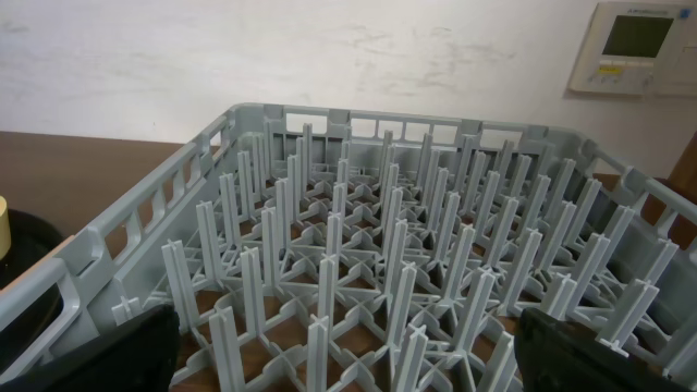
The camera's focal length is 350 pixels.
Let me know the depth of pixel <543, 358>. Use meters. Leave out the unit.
0.082

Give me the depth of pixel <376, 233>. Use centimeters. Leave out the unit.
40.2

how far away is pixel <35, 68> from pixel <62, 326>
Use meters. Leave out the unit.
0.576

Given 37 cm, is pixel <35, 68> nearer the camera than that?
No

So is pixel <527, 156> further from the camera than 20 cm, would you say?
Yes

